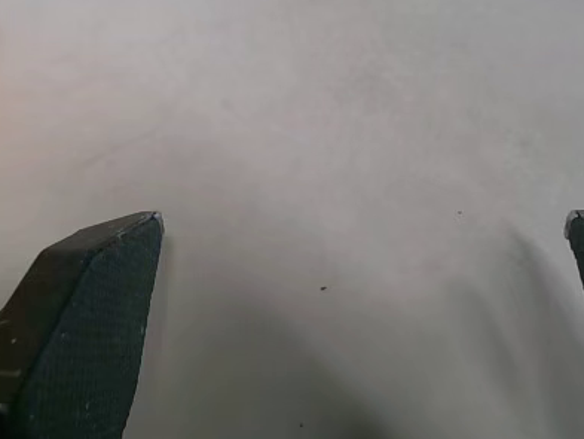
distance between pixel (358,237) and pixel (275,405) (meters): 0.034
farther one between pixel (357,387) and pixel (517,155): pixel (517,155)
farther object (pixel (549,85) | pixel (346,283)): pixel (549,85)
